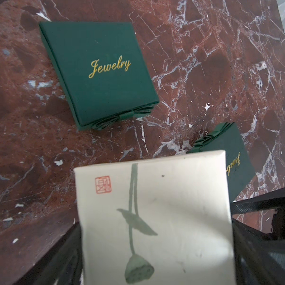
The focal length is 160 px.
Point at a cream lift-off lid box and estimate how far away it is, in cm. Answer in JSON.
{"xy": [154, 209], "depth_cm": 8.8}
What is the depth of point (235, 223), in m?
0.092
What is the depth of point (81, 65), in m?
0.139
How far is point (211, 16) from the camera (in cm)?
30.4
